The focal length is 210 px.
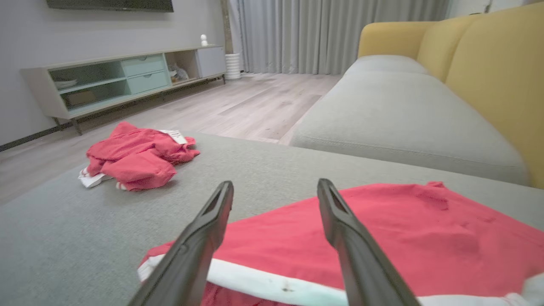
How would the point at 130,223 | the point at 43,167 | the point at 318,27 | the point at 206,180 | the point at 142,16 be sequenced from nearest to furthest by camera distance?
the point at 130,223
the point at 206,180
the point at 43,167
the point at 142,16
the point at 318,27

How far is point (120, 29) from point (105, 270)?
265.0 centimetres

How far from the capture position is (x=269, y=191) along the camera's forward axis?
0.30 metres

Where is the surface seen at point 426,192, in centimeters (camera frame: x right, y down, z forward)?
(17.8, 2.6, 23.9)

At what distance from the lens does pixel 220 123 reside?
66.67 inches

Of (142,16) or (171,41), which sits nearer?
(142,16)

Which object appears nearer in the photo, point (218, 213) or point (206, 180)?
point (218, 213)

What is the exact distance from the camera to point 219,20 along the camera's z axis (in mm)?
3140

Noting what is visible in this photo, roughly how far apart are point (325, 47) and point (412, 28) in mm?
1424

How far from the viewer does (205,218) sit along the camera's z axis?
8.4cm

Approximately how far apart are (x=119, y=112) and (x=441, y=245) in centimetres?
267.1

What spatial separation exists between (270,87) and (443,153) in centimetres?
251.6

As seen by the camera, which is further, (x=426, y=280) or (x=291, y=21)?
(x=291, y=21)

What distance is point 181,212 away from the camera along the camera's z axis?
27.2 cm

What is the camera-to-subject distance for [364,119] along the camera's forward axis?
591 millimetres

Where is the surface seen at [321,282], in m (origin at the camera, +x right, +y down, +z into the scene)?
(0.038, 0.088, 0.162)

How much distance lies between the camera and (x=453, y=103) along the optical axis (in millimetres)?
696

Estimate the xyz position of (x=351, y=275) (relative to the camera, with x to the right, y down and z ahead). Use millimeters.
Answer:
(25, 33, 65)

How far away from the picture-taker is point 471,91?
0.84m

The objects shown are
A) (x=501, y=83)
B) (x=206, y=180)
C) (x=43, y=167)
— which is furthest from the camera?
(x=43, y=167)

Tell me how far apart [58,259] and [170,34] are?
3.00m

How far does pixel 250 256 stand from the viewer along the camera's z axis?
7.19 inches

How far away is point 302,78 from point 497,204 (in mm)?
3220
